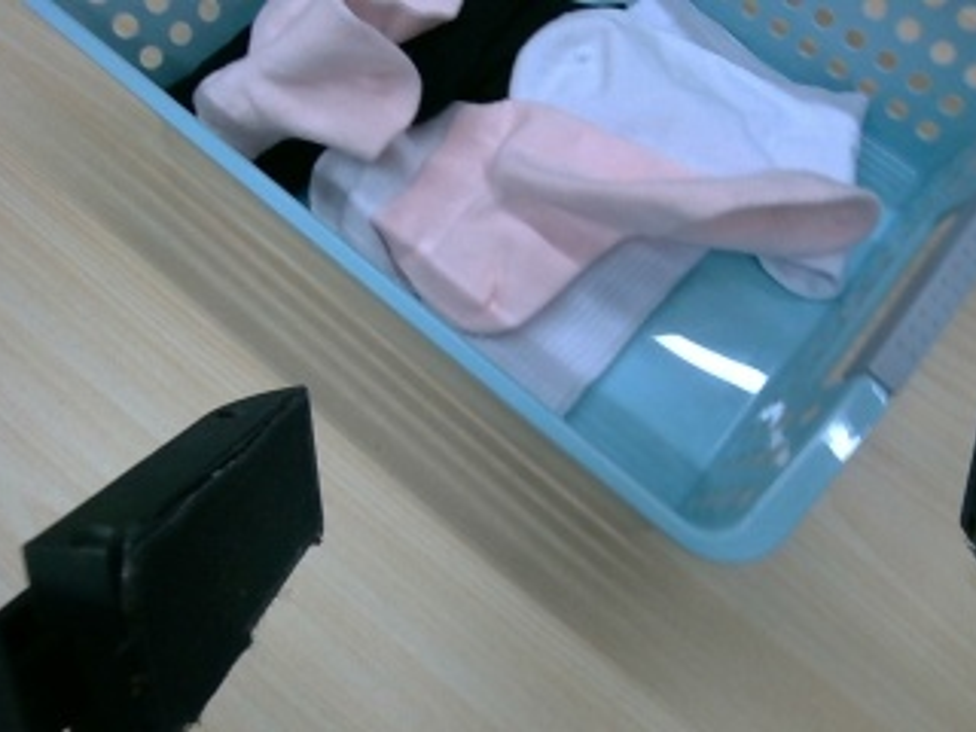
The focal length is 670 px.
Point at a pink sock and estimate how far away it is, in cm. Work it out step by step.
Pixel: (321, 86)
Endpoints: (205, 79), (419, 79)
Apparent size = 419 - 205 = 214 px
Physical size ≈ 7.7 cm
Depth = focal length * physical size / apparent size = 670 * 7.7 / 214 = 24.1 cm
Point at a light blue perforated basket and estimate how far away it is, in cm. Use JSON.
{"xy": [721, 422], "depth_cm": 25.1}
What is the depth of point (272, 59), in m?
0.222
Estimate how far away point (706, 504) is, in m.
0.211
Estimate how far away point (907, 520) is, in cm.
24.8
